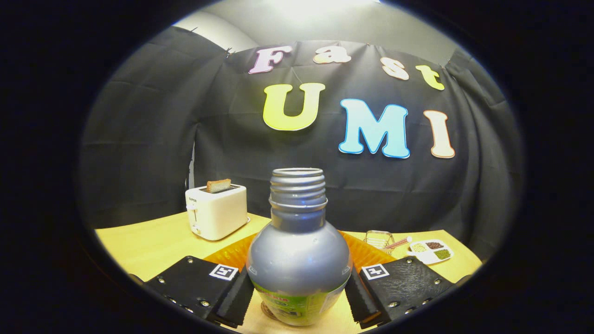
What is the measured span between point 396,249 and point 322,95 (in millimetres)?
789

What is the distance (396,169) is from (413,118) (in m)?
0.312

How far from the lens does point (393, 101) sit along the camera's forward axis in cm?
55.5

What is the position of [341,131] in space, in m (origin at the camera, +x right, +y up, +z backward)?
(0.174, 0.204, -0.614)

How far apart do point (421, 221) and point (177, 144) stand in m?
1.445

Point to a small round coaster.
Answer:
[265, 310]

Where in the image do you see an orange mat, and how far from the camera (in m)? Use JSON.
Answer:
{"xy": [232, 255], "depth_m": 0.087}

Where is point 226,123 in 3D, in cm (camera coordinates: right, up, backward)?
(-42.9, 32.5, -75.5)

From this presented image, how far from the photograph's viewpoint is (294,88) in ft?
2.189

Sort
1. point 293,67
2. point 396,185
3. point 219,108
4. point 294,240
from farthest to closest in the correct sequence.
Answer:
point 219,108, point 293,67, point 396,185, point 294,240

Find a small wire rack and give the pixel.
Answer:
(378, 240)

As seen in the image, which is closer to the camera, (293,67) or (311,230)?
(311,230)

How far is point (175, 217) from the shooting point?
1.413 ft

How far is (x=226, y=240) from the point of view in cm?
36.8

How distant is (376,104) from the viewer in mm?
577

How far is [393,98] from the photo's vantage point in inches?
21.82

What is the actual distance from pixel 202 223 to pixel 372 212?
62.8 cm

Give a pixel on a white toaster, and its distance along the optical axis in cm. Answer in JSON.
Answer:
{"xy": [216, 210], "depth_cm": 36.6}

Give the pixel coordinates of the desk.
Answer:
(153, 243)

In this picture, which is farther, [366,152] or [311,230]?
[366,152]

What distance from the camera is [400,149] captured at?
1.818ft

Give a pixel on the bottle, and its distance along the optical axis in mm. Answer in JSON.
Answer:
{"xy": [298, 260], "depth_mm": 65}

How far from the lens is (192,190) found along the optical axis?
379 millimetres
